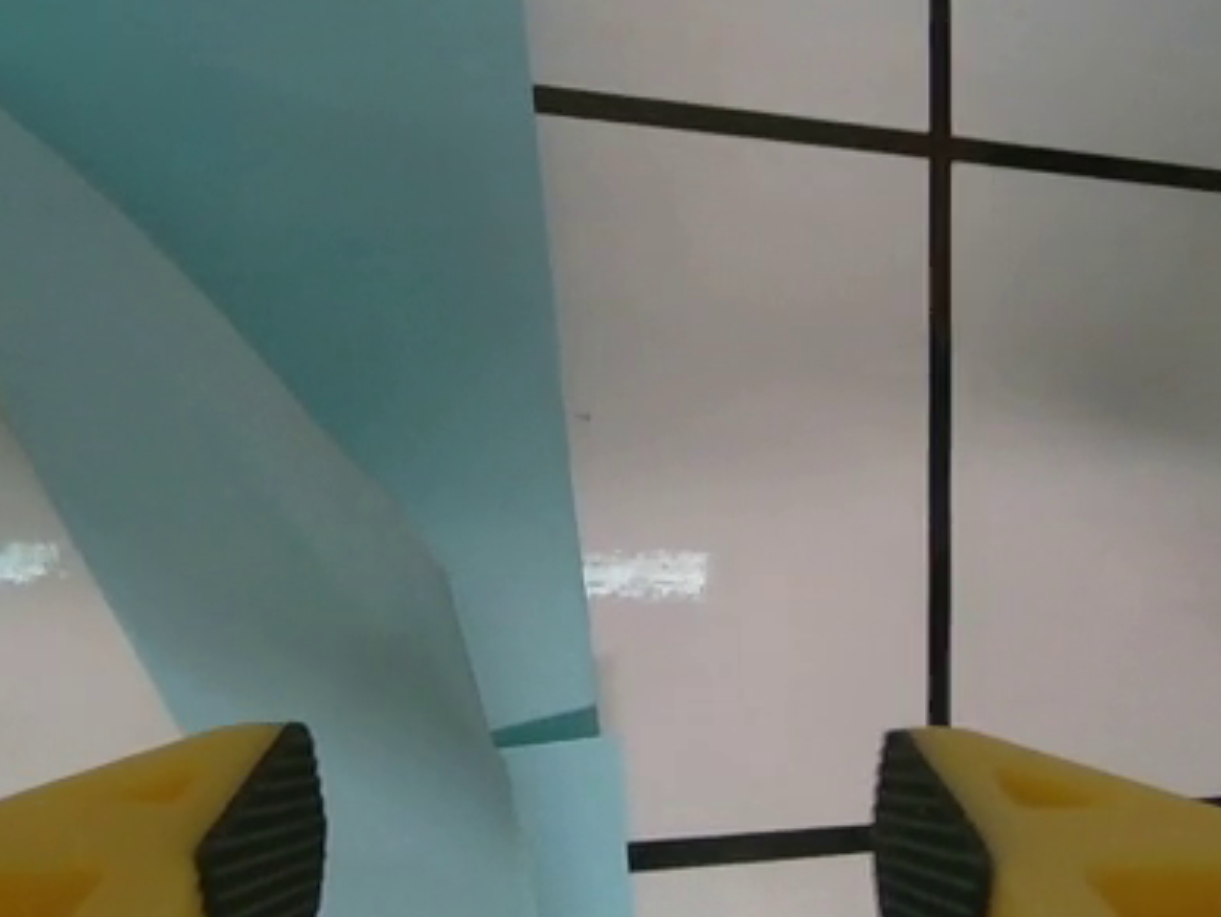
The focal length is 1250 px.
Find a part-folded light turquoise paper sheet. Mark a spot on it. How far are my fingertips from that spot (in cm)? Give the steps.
Where the fingertips would meet: pixel (600, 783), depth ≈ 9.4 cm
Part-folded light turquoise paper sheet: pixel (199, 142), depth ≈ 15.3 cm
Ahead = object depth - fingertip depth = 15.3 - 9.4 = 5.9 cm
Right of the fingertips ≈ -4.9 cm
Down from the fingertips ≈ -5.7 cm
Straight-line distance = √(ahead² + right² + down²) = √(5.9² + (-4.9)² + (-5.7)²) = 9.6 cm
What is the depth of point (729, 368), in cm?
17.3
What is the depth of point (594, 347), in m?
0.167
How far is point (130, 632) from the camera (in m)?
0.147
